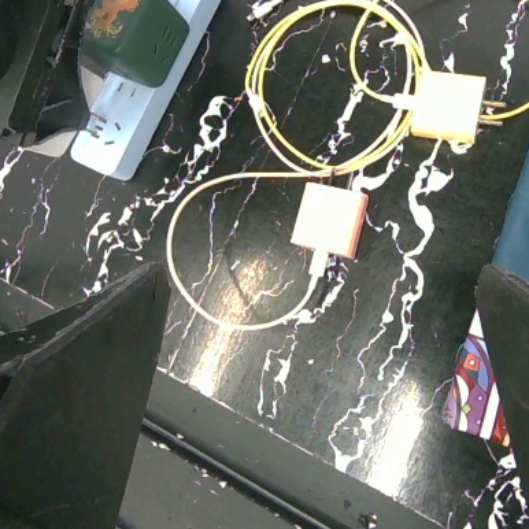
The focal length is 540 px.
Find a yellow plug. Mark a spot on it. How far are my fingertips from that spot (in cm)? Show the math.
Where the fingertips would meet: at (321, 276), depth ≈ 14.9 cm
Yellow plug: at (448, 103), depth ≈ 34.5 cm
Ahead = object depth − fingertip depth = 34.5 − 14.9 = 19.6 cm
Right of the fingertips ≈ 8.0 cm
Down from the fingertips ≈ -8.5 cm
Distance = √(ahead² + right² + down²) = √(19.6² + 8.0² + (-8.5)²) = 22.8 cm
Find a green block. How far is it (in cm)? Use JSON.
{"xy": [134, 29], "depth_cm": 34.4}
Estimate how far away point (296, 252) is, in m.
0.378
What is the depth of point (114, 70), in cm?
37.1
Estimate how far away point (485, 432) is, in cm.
31.6
